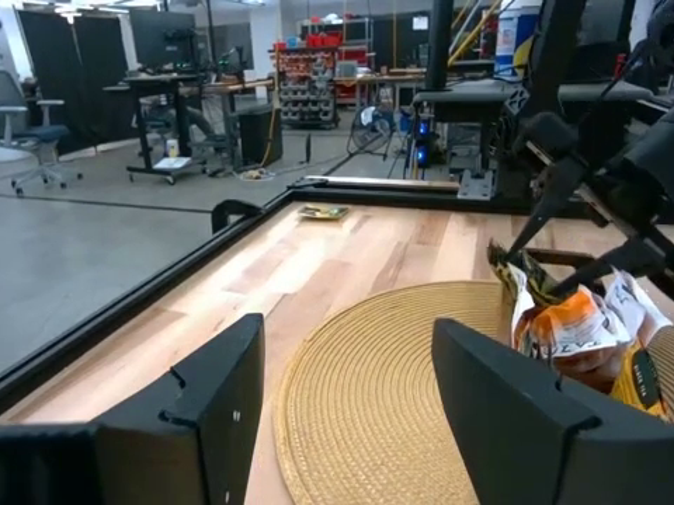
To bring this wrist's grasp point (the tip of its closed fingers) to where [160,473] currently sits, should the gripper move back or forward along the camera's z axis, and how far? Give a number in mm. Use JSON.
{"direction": "back", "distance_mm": 61}

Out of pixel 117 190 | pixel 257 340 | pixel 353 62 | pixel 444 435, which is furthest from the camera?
pixel 353 62

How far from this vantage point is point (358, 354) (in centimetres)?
38.1

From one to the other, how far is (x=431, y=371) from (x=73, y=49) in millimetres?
4587

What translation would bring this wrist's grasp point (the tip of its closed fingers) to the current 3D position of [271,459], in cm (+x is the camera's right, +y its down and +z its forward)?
(-4.6, 11.2, 17.6)

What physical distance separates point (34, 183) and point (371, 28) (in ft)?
11.255

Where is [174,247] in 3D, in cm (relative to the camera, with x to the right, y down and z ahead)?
(-91.6, -2.7, 251.7)

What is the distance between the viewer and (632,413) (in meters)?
0.066

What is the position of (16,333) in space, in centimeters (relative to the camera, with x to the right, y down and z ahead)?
(-133.8, 33.7, 180.8)

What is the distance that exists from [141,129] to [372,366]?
13.584ft

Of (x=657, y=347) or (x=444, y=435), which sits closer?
(x=444, y=435)

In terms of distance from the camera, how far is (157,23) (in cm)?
375.2

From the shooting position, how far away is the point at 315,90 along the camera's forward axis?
4.686 m

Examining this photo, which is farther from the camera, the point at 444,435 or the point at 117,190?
the point at 117,190

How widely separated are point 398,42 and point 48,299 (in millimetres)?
3893

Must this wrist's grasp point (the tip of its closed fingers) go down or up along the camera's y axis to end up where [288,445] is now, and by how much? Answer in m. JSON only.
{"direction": "down", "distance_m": 0.106}

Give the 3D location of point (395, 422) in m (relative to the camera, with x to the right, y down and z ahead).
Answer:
(0.039, 0.116, 0.311)

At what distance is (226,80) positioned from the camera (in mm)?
4158

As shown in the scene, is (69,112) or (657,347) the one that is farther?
(69,112)

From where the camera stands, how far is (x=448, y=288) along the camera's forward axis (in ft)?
1.561

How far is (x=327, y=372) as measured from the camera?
0.359 m

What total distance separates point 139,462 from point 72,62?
475.1 cm

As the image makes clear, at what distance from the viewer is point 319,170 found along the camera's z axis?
3.720 m

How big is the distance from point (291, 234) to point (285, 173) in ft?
10.276

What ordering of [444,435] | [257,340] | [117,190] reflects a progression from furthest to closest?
[117,190] > [444,435] > [257,340]

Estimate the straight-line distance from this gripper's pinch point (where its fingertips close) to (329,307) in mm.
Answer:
350

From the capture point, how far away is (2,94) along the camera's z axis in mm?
3607
